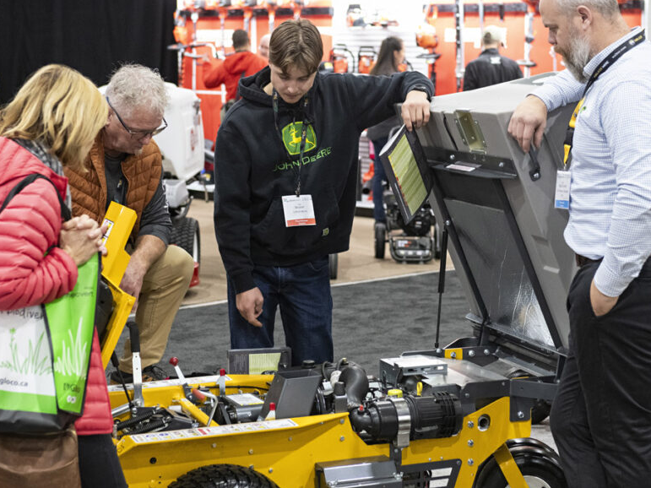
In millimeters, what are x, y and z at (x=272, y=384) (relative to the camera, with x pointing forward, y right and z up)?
(3078, -162, -427)

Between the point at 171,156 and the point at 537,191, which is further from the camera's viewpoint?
the point at 171,156

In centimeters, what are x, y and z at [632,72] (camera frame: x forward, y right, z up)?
(230, 70, 39)

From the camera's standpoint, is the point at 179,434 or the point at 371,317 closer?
the point at 179,434

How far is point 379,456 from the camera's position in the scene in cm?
291

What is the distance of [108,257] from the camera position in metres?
2.68

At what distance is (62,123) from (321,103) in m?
1.34

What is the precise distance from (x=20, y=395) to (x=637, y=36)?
1.63 metres

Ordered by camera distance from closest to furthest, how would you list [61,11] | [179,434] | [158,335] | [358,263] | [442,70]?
[179,434] → [158,335] → [358,263] → [442,70] → [61,11]

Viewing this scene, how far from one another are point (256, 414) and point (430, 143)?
105 centimetres

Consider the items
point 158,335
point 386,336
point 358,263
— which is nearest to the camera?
point 158,335

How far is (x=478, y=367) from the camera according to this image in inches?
131

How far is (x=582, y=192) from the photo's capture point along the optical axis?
8.10 ft

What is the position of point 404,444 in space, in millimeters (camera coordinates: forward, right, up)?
(2856, 225, -567)

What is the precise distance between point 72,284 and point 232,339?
1.44 metres

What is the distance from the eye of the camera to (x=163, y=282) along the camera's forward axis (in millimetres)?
4257

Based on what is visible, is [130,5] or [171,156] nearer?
[171,156]

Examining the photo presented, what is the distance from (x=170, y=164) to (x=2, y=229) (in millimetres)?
4457

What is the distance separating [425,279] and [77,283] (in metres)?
5.46

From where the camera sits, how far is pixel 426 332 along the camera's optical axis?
19.4 ft

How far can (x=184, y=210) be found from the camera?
21.7ft

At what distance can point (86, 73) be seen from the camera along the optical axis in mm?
15133

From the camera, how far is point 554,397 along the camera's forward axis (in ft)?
9.58
